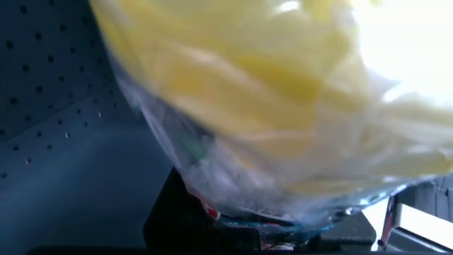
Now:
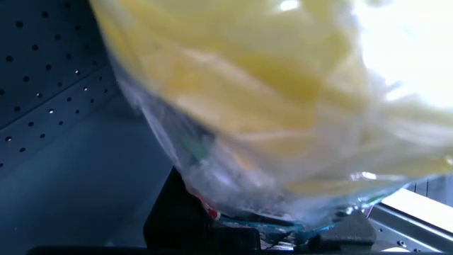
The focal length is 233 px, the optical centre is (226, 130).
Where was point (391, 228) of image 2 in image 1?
out of view
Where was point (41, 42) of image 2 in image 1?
[57, 54]
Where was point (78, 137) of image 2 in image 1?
[85, 150]
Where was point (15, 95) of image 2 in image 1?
[27, 104]
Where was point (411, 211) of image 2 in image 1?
[432, 236]
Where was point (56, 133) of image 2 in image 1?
[63, 145]
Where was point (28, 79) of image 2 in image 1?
[41, 89]
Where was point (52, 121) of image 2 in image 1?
[60, 132]
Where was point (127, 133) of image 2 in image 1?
[133, 146]
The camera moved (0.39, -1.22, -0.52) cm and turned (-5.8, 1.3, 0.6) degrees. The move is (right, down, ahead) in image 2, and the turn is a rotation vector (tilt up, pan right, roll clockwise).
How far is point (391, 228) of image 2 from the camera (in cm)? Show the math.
In image 1: out of view, so can't triangulate
Depth ≈ 40.9 cm
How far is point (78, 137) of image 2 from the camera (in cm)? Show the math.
In image 1: (85, 150)
Lens distortion: small
Without the rotation = (85, 150) rotated by (5.8, -1.3, -0.6) degrees = (78, 128)
Parallax in y = 128 - 137 = -9 px, too small to triangulate
Depth ≈ 30.6 cm
